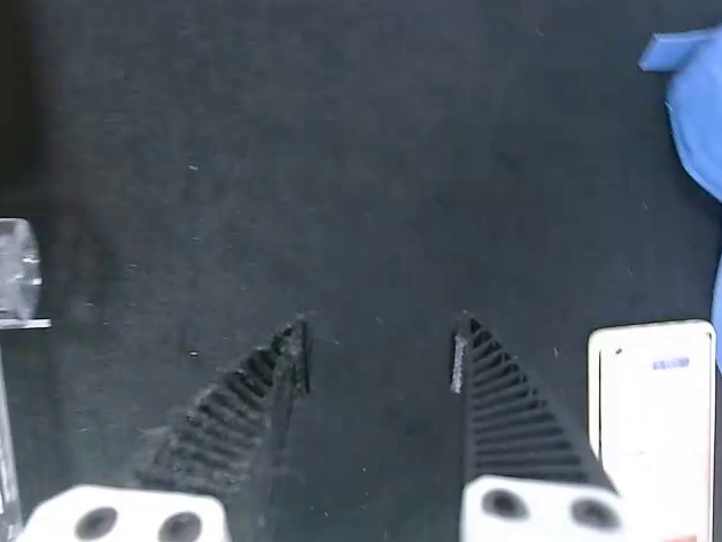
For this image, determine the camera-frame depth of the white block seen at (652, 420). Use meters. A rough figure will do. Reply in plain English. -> 0.28 meters or so.
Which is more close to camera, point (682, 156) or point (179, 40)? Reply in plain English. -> Point (179, 40) is nearer.
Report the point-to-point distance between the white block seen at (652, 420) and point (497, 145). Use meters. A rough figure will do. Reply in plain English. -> About 0.17 meters.
